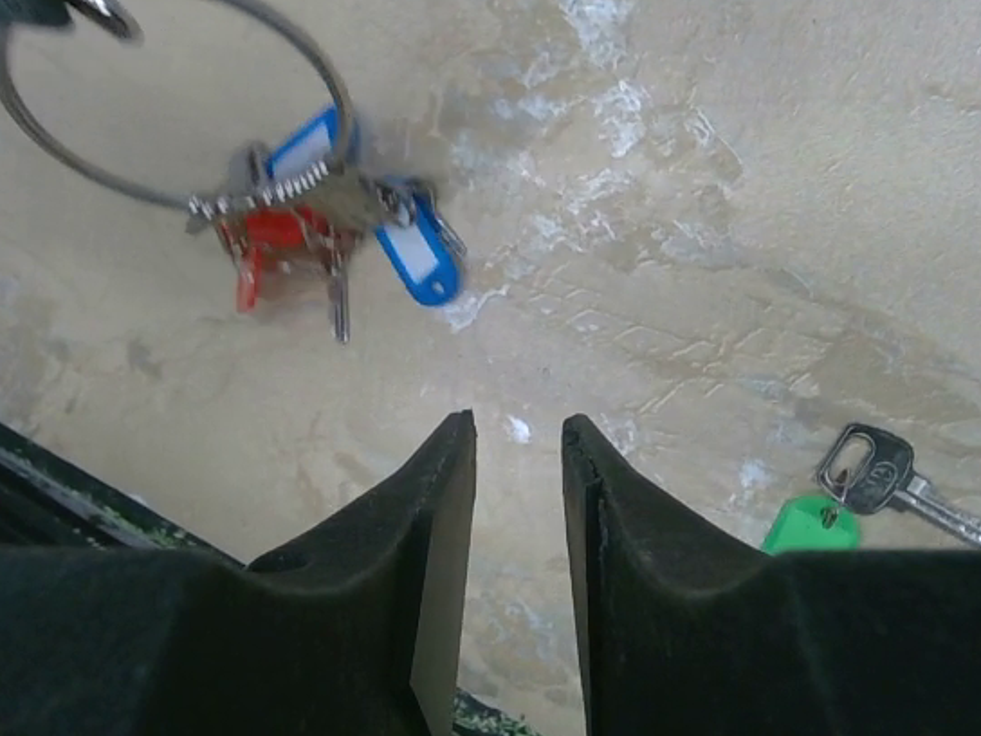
(1) After flipping this image so top swaps with bottom, is the green tag seen at (814, 520) on the left or right?
A) left
B) right
Solution: B)
(2) Would you disagree or agree that, from the camera's view, the green tag seen at (814, 520) is not on the gripper's left?
A) agree
B) disagree
Solution: A)
